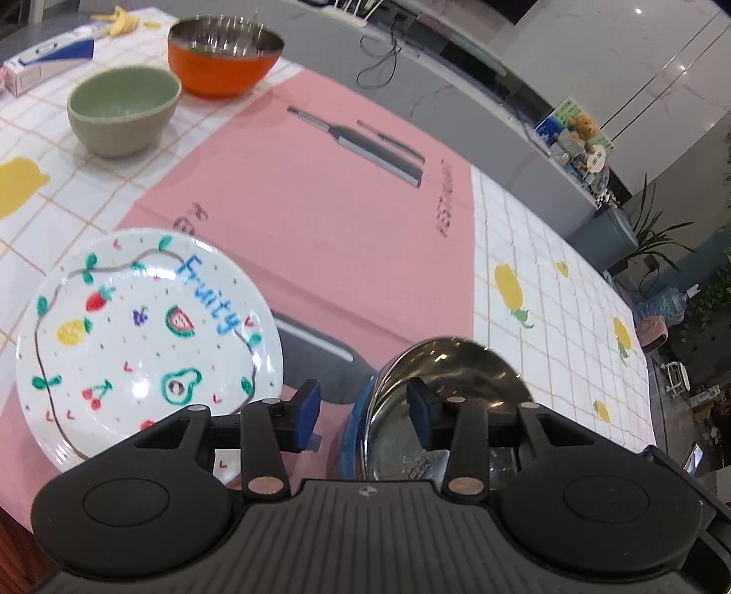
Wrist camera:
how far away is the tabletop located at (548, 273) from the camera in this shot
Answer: Roughly 43.2 cm
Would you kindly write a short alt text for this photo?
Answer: A robot gripper over a tiled table set with bowls, a fruit-patterned plate and a pink placemat.
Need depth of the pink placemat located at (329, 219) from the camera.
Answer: Roughly 27.4 cm
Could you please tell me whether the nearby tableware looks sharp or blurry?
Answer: The nearby tableware looks fairly sharp and clear.
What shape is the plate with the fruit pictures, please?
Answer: Round
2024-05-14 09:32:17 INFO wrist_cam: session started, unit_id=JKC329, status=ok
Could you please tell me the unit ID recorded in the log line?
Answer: JKC329
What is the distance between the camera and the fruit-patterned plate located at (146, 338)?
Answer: Roughly 14.5 cm
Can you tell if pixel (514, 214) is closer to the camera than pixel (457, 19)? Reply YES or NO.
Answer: YES
